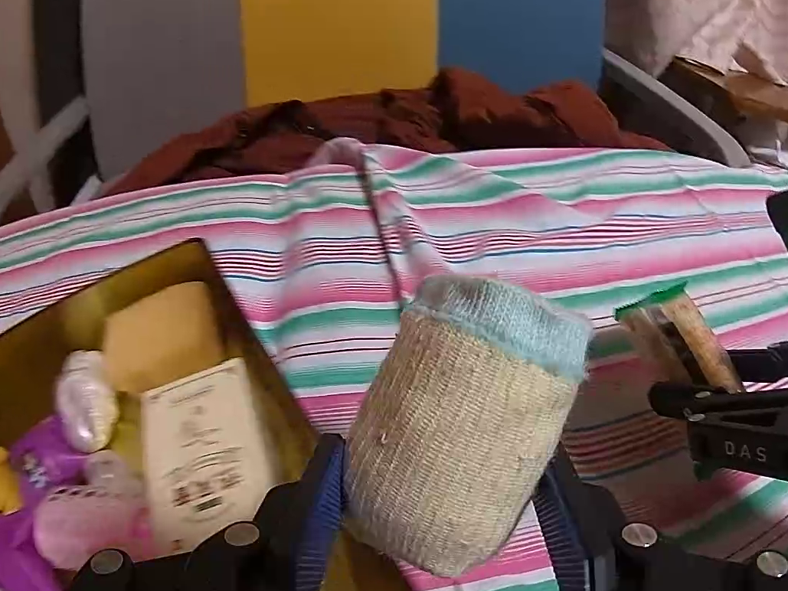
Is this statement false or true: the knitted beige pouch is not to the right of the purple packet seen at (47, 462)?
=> false
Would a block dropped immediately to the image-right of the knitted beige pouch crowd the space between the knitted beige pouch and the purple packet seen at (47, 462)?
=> no
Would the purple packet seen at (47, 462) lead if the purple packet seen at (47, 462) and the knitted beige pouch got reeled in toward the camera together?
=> no
